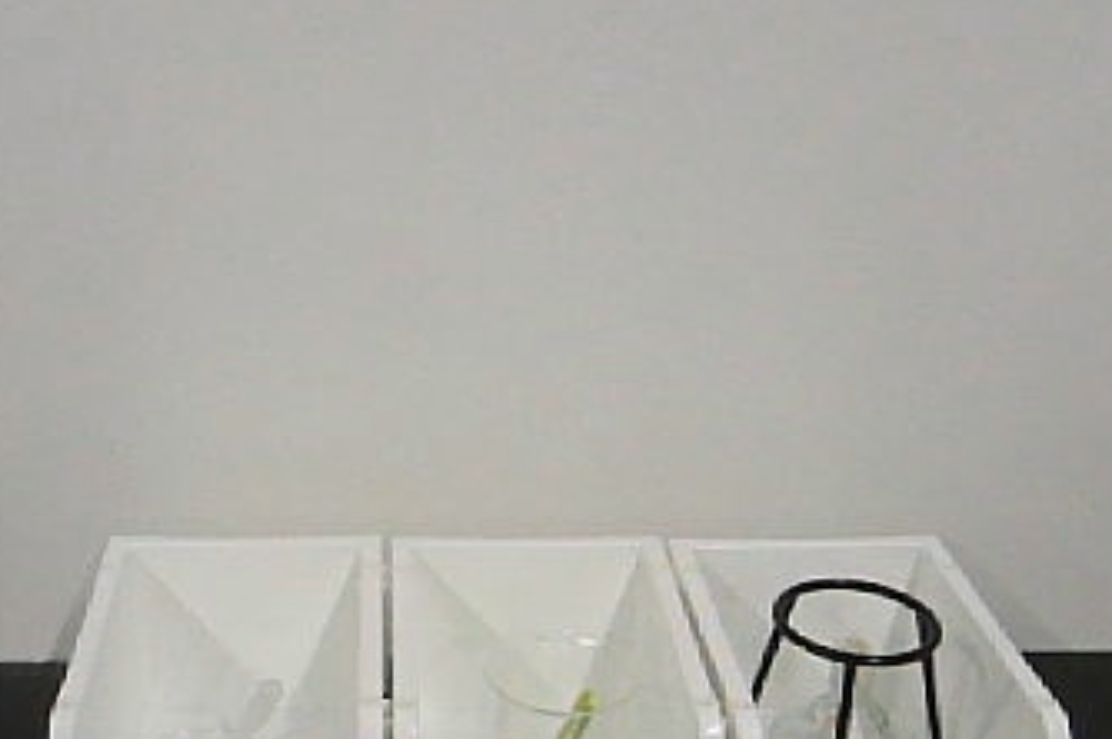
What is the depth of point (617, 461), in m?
0.974
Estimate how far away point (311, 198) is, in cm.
90.7
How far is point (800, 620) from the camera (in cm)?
92.5
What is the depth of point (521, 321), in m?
0.938
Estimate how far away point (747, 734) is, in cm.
76.2
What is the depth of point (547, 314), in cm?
93.7
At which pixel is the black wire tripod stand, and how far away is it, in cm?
(784, 637), 92.7 cm
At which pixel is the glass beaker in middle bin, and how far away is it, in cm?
(551, 717), 94.3 cm
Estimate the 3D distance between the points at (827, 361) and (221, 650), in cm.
38.8
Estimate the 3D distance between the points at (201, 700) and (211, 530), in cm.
10.2
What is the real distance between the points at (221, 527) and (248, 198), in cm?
20.1
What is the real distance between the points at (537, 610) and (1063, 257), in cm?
36.3
